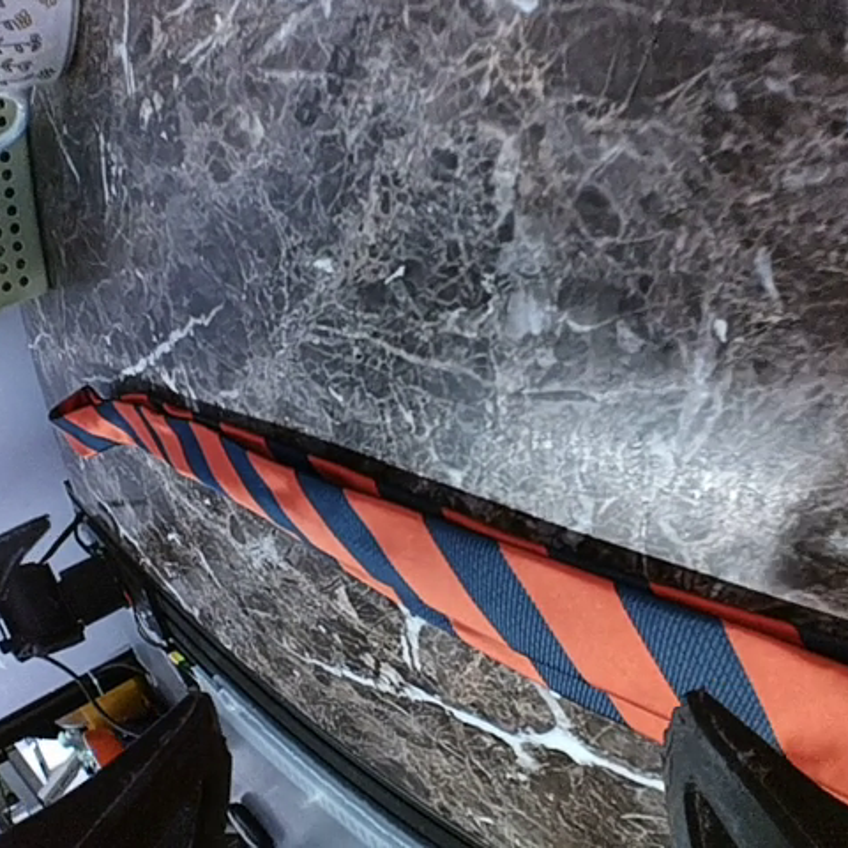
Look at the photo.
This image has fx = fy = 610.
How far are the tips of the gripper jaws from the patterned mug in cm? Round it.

36 centimetres

